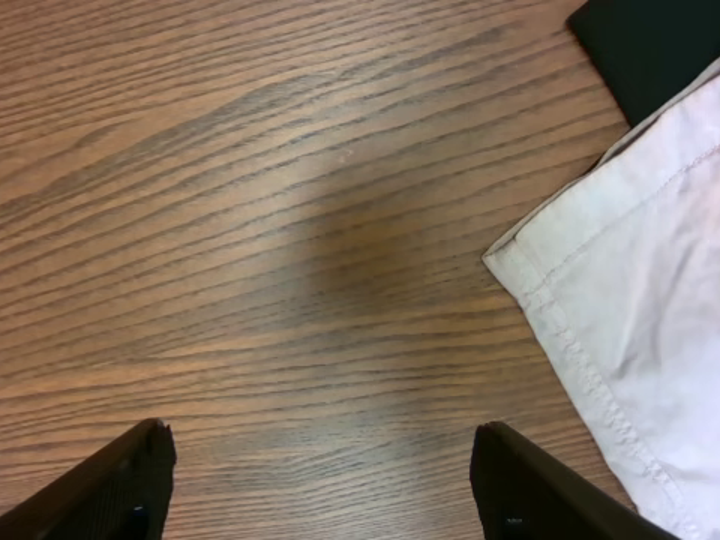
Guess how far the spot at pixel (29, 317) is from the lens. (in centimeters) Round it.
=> Looks like 25 cm.
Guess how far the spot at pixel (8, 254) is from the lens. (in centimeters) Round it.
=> Looks like 24 cm.
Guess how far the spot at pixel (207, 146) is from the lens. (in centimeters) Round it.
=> Looks like 23 cm.
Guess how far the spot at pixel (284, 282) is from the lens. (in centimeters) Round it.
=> Looks like 25 cm.
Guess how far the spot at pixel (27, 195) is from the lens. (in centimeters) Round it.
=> Looks like 23 cm.
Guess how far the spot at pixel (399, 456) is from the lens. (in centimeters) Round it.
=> Looks like 27 cm.
